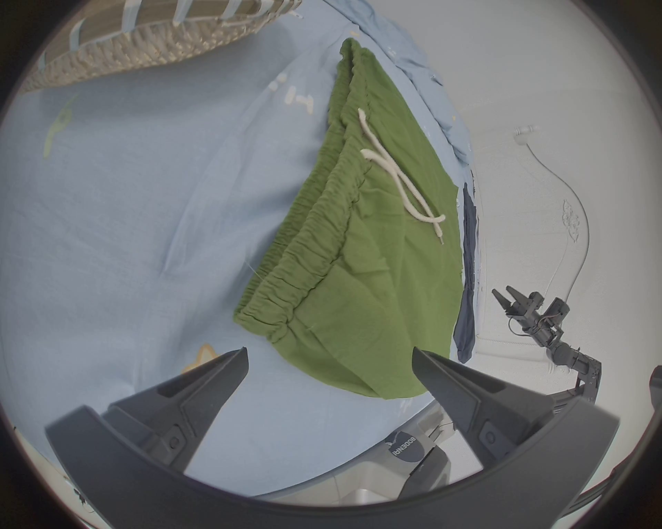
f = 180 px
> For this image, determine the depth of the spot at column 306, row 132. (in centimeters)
13.5 centimeters
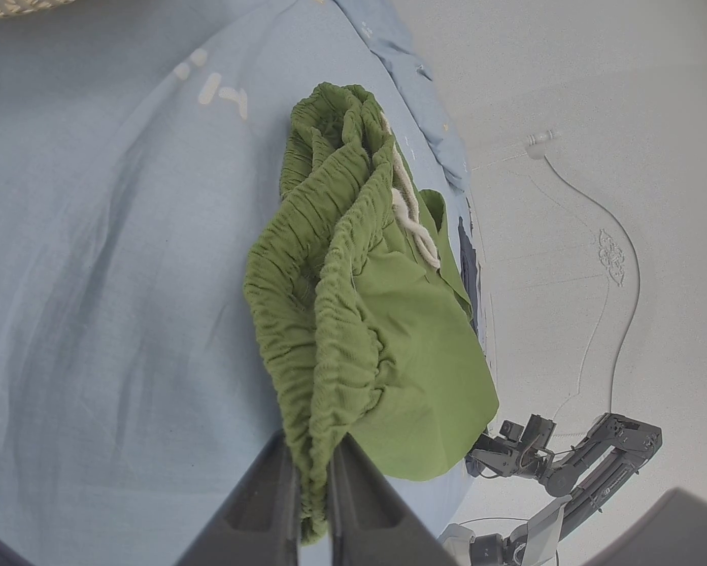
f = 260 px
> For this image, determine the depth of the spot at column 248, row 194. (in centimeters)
12.5 centimeters
